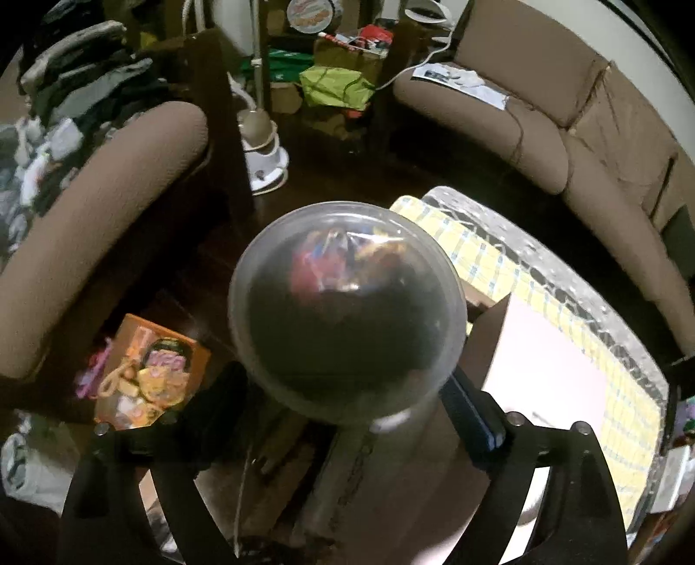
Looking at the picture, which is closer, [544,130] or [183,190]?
[183,190]

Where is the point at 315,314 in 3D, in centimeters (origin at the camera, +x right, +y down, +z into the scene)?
(-0.9, 0.9, 9.0)

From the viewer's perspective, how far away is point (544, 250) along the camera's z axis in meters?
0.309

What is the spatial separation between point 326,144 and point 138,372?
1052 mm

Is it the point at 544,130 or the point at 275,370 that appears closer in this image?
the point at 275,370

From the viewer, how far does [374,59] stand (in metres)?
0.654

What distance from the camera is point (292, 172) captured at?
36.03 inches

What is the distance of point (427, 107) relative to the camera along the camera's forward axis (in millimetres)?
611

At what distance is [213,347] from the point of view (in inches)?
24.55

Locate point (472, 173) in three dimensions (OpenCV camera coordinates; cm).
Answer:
(41.3, -36.3, 71.2)

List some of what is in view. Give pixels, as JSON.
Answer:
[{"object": "clear plastic ball", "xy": [348, 311]}]

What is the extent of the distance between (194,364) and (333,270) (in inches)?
22.98

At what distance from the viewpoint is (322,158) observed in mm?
962

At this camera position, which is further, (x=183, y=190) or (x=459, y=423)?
(x=183, y=190)

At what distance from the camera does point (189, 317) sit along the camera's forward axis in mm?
652

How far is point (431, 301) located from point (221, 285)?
712mm

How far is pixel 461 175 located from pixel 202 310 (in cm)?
88.3

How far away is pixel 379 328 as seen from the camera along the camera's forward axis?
90 millimetres
